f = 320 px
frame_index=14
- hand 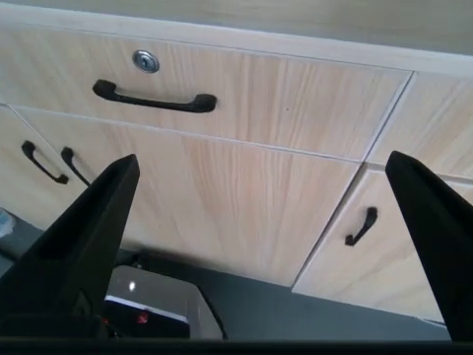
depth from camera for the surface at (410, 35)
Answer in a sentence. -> The distance from the camera to the surface at (410, 35) is 23.3 centimetres.
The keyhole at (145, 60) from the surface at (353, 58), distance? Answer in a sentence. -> Between the keyhole at (145, 60) and the surface at (353, 58), the distance is 17.5 centimetres.
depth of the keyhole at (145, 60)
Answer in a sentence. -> The keyhole at (145, 60) appears at a camera distance of 28.4 centimetres.
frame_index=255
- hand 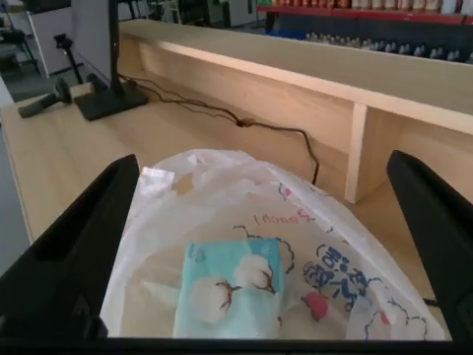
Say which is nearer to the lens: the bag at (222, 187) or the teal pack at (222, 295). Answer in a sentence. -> Between the bag at (222, 187) and the teal pack at (222, 295), the one closer to the camera is the teal pack.
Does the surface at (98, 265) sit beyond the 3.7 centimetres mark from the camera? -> yes
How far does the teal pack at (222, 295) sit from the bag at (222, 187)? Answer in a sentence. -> Measured in 3D, the distance from the bag at (222, 187) to the teal pack at (222, 295) is 10.8 centimetres.
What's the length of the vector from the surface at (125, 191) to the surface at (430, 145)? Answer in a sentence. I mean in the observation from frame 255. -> The Euclidean distance from the surface at (125, 191) to the surface at (430, 145) measures 44.9 centimetres.
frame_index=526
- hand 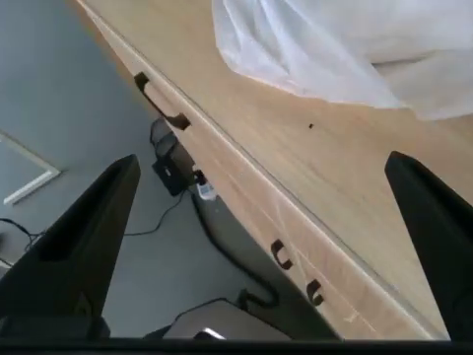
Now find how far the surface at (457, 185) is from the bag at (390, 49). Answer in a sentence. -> Going straight from the bag at (390, 49) to the surface at (457, 185) covers 8.5 centimetres.
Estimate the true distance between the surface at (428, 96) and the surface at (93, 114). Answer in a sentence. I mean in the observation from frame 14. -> The vector from the surface at (428, 96) to the surface at (93, 114) has a length of 34.5 centimetres.
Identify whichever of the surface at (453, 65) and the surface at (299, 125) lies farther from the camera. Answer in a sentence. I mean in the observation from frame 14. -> Comparing the surface at (453, 65) with the surface at (299, 125), the object at greater depth is the surface at (299, 125).
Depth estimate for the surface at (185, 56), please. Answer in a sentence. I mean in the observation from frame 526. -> Seen from the camera, the surface at (185, 56) lies at a depth of 27.7 centimetres.
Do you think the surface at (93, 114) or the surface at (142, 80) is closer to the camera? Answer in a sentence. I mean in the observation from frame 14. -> In the depth comparison of the surface at (93, 114) and the surface at (142, 80), the closer one is the surface at (142, 80).
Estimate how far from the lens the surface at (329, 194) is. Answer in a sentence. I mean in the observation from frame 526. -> Judging by eye, the surface at (329, 194) is 18.8 centimetres from the camera.
